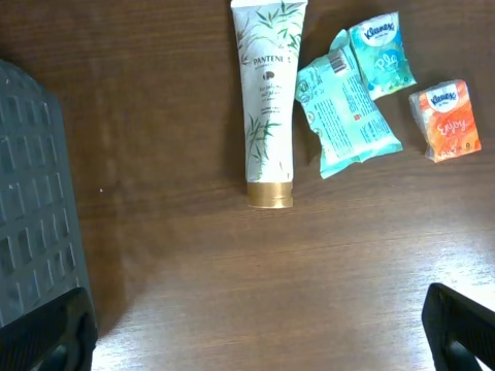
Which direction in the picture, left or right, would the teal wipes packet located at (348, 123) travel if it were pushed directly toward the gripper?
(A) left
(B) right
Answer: (A)
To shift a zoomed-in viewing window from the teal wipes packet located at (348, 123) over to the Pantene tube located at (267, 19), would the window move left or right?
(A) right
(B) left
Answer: (B)
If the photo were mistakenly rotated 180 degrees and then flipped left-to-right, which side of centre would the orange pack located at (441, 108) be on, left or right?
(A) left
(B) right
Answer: (B)
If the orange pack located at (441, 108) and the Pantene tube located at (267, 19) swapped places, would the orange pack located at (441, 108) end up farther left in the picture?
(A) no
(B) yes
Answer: (B)
